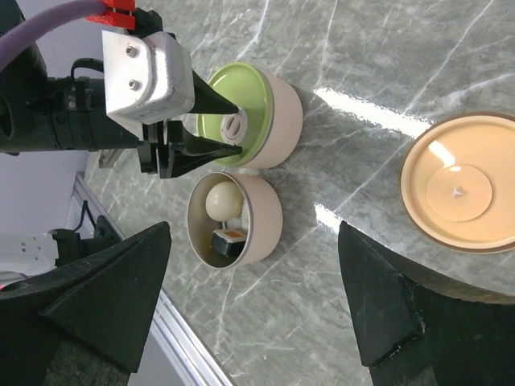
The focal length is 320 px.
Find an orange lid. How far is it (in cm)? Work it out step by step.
Position in the image: (459, 168)
Edges: (457, 117), (457, 248)
Span in the image = 248 − 117 = 131 px
Actual span ≈ 10.6 cm
Depth = focal length × actual span ÷ span in the image = 320 × 10.6 ÷ 131 = 25.9 cm
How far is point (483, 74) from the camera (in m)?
0.256
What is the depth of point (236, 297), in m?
0.442
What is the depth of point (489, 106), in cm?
25.3
